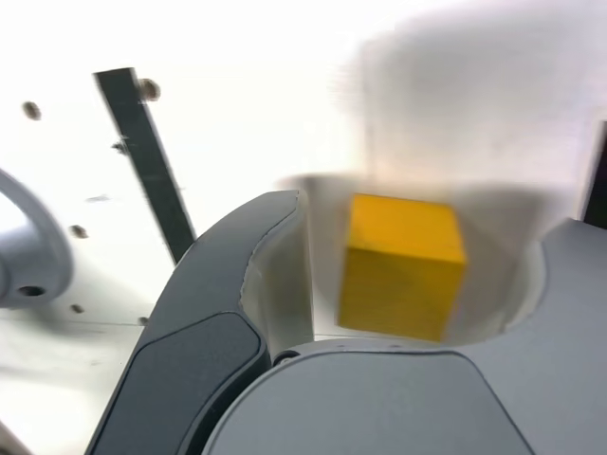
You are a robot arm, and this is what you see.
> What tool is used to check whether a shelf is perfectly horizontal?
A spirit level
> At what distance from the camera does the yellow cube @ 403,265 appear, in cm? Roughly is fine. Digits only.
13
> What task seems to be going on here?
The gripper seems to be getting ready to pick up, or has just let go of, a yellow-orange block.
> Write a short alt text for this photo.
A grey robot gripper reaches around a yellow-orange block on a bright white surface.
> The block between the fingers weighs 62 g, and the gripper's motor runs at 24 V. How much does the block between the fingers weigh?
62 g
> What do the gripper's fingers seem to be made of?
They look like they are made mostly of hard grey plastic.
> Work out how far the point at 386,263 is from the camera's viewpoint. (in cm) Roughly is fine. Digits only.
13
